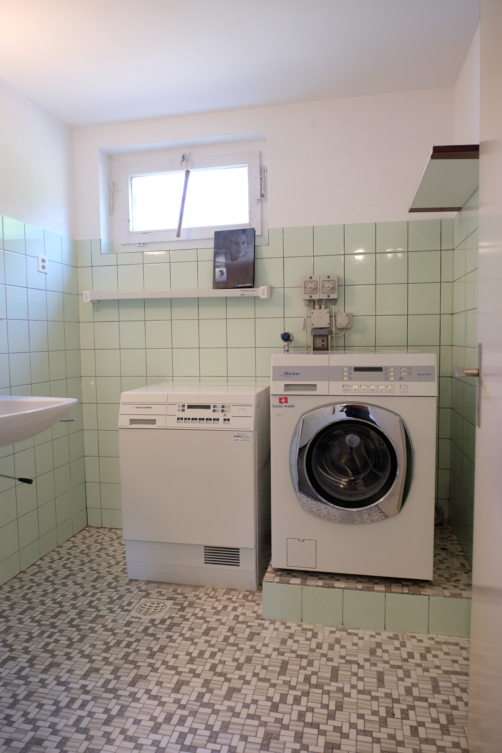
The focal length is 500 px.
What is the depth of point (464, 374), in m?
1.070
